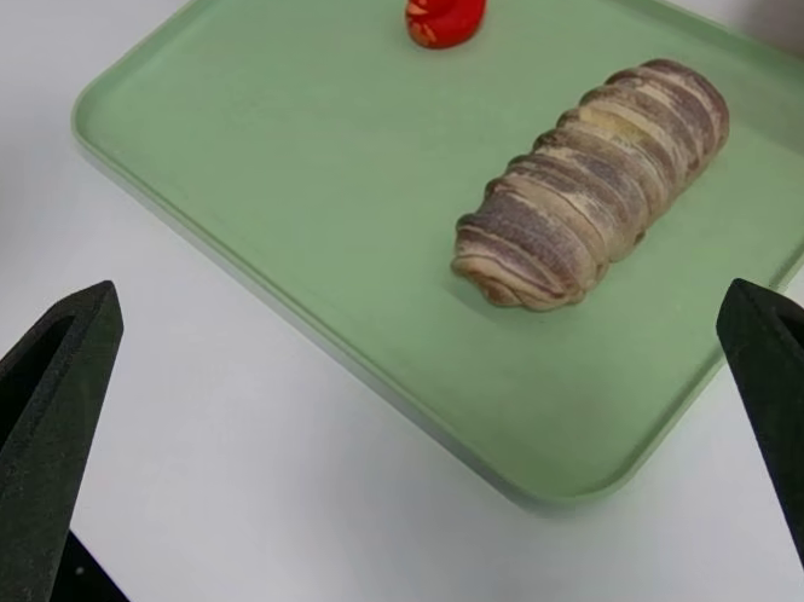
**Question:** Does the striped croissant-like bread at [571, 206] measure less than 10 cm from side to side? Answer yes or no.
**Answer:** Yes

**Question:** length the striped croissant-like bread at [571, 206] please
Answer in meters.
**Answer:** I'd say 0.147 m.

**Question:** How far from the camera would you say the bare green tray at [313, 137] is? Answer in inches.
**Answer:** It's 17.3 in away.

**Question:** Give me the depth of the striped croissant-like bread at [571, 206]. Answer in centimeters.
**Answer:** 34.1 cm.

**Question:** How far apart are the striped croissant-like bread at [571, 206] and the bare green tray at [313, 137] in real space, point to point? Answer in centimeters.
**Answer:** Around 16.2 cm.

